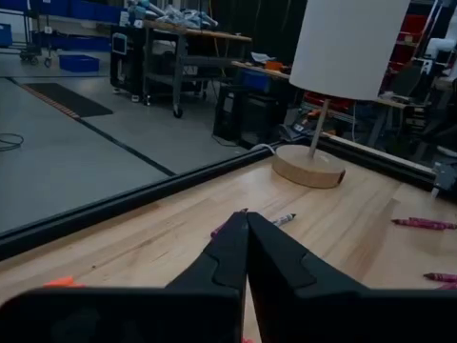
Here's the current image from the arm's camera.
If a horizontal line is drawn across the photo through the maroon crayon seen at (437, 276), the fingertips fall above it.
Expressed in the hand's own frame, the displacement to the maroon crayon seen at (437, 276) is 26.2 cm right, 19.6 cm down and 22.1 cm forward.
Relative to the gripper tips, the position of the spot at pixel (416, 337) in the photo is lower.
